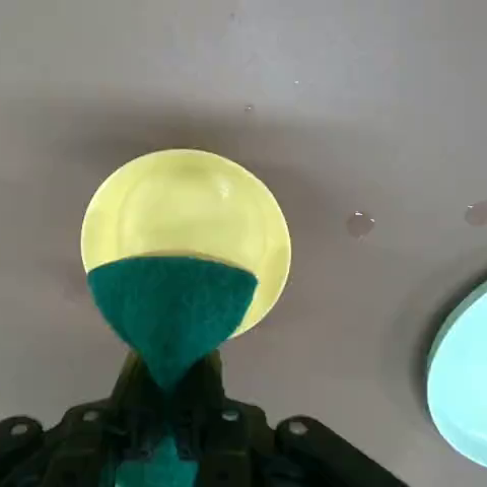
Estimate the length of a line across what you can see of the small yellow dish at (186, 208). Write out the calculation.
Actual size ≈ 11.4 cm
Opposite edges: (97, 190), (287, 271)
Apparent size = √((287 - 97)² + (271 - 190)²) = 207 px
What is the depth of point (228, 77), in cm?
22.9
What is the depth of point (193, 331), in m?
0.127
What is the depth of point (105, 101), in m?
0.239
